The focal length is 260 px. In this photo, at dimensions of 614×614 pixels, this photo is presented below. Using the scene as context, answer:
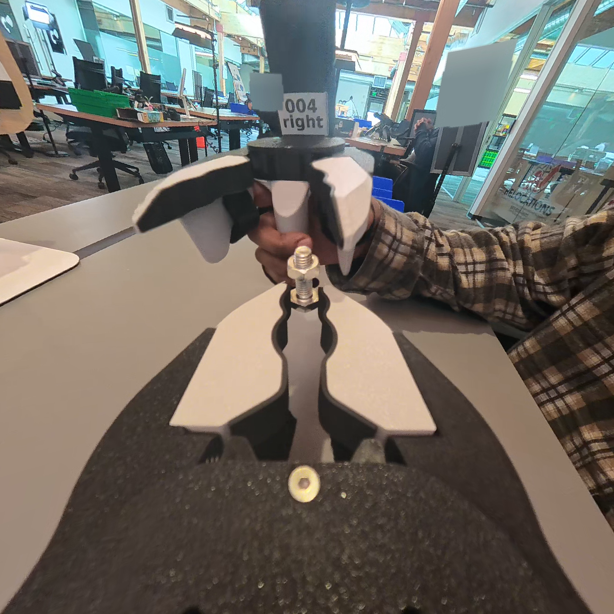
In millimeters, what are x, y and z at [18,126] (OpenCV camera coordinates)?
(-326, -204, 291)

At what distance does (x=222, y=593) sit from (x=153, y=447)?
0.105 feet

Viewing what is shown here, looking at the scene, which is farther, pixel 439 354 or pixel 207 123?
pixel 207 123

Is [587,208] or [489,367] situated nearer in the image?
[489,367]

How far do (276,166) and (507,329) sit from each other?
0.389 metres

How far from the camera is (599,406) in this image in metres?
0.247

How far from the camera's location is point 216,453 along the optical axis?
62mm

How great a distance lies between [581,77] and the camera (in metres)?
2.477

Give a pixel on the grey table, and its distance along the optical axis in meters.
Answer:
[99, 332], 0.260 meters

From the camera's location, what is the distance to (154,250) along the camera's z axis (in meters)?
0.403

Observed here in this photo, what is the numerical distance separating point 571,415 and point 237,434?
1.183 feet

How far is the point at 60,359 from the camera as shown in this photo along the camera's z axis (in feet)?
0.755

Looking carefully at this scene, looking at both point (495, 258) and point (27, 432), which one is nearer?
point (27, 432)

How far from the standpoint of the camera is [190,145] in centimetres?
295.4

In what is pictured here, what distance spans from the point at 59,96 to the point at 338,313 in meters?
5.340

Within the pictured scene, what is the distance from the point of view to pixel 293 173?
0.181 metres

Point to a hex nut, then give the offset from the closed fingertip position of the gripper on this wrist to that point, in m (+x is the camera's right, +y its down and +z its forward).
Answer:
[303, 273], offset (-0.001, -0.004, -0.037)

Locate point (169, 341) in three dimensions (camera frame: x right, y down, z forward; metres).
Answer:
(-0.140, 0.035, 0.263)

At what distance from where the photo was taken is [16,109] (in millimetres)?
289
